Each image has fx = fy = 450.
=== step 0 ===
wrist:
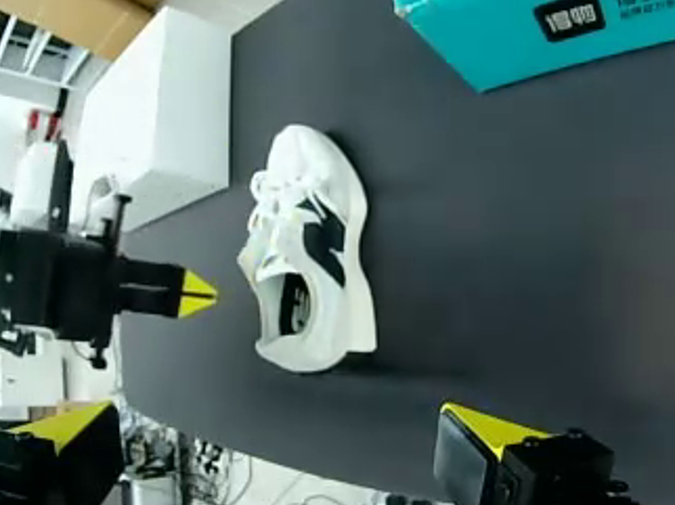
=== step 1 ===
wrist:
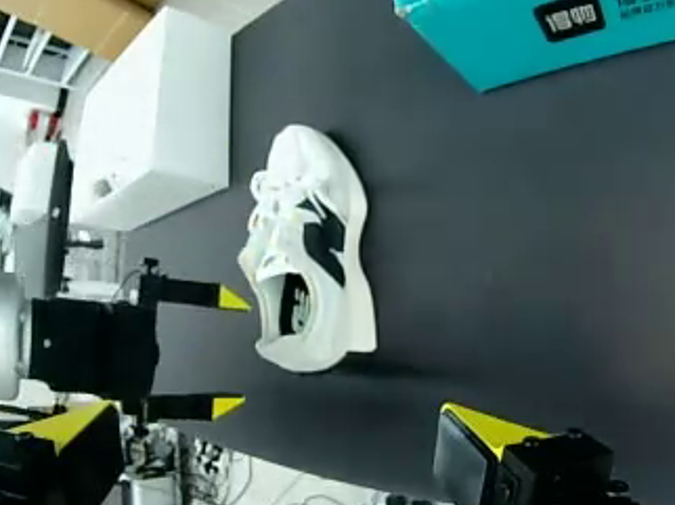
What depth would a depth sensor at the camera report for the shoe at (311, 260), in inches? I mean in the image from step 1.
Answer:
Its depth is about 17.2 inches.
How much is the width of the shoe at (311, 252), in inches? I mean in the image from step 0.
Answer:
That'd be about 5.1 inches.
